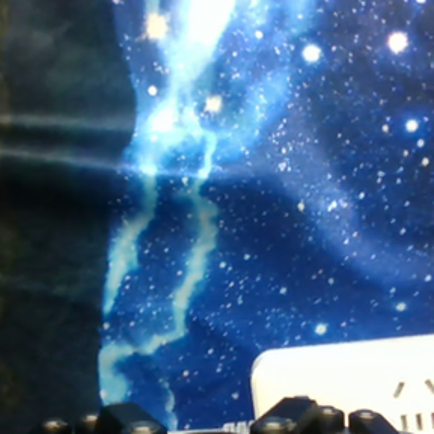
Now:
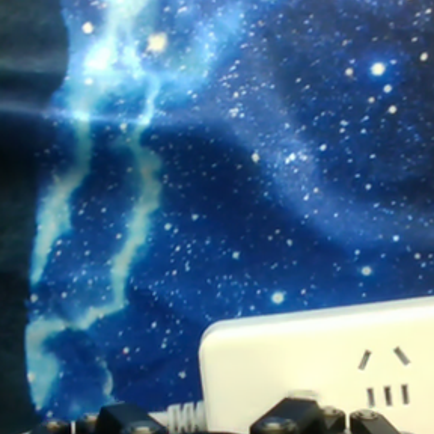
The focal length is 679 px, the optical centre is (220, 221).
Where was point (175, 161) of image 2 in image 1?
[230, 209]
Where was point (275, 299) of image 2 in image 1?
[318, 330]
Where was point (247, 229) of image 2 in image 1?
[293, 268]
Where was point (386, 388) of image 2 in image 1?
[418, 414]
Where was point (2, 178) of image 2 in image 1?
[78, 222]
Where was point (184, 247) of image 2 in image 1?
[237, 283]
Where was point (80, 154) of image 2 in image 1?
[147, 203]
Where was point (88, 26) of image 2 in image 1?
[152, 89]
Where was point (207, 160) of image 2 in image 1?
[258, 208]
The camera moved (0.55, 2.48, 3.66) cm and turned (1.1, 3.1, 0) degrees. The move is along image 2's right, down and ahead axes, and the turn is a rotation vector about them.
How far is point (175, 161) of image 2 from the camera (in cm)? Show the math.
Match in image 1: (230, 209)
Lens distortion: small
Corrected for the turn = (230, 209) rotated by (-1.1, -3.1, 0) degrees = (193, 222)
Shift in y = 222 - 161 = 61 px
Pixels from centre = 222 - 221 = 1 px
Depth = (focal length × move down - pixels from centre × move ahead) / shift = (679 × 2.48 - 1 × 3.66) / 61 = (1683.92 - 3.66) / 61 = 1680.26 / 61 = 27.5 cm
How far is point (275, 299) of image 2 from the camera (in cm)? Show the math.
Match in image 1: (318, 330)
Lens distortion: small
Corrected for the turn = (318, 330) rotated by (-1.1, -3.1, 0) degrees = (281, 343)
Shift in y = 343 - 299 = 44 px
Pixels from centre = 343 - 221 = 122 px
Depth = (focal length × move down - pixels from centre × move ahead) / shift = (679 × 2.48 - 122 × 3.66) / 44 = (1683.92 - 446.52) / 44 = 1237.4 / 44 = 28.1 cm
